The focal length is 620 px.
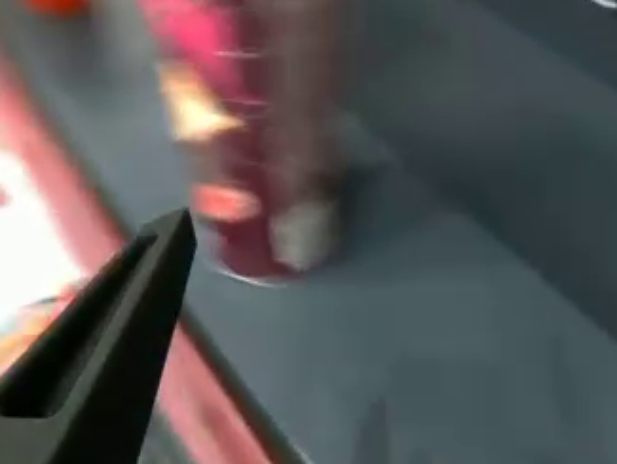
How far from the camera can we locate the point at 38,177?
0.379 metres

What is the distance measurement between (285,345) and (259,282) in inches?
1.48

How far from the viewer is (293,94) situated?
0.228 m

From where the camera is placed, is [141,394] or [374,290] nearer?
[141,394]

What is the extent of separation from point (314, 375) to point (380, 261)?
7.1 centimetres

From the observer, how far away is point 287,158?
0.251 metres

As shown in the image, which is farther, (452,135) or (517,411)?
(452,135)

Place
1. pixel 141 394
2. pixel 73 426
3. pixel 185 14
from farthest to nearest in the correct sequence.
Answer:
pixel 185 14
pixel 141 394
pixel 73 426

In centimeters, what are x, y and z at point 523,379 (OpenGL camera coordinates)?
(9.6, -6.6, -26.7)

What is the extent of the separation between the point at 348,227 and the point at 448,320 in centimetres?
7.6

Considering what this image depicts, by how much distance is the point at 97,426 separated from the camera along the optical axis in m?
0.087

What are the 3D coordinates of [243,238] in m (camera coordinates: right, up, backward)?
(-0.028, -0.003, -0.282)

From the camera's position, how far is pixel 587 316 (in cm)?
28.6

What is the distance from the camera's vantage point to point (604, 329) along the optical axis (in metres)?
0.280

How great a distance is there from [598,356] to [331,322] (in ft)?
0.413

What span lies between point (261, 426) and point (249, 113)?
0.421 ft

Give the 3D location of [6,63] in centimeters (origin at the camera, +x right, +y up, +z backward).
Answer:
(-19.3, 10.8, -43.4)

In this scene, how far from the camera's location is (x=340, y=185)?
0.351 metres

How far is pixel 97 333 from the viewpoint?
9.8 cm

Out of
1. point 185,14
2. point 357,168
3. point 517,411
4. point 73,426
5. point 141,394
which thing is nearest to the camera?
point 73,426

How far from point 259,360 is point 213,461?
47 millimetres

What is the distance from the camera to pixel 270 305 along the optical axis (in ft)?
0.993

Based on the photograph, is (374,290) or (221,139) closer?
(221,139)
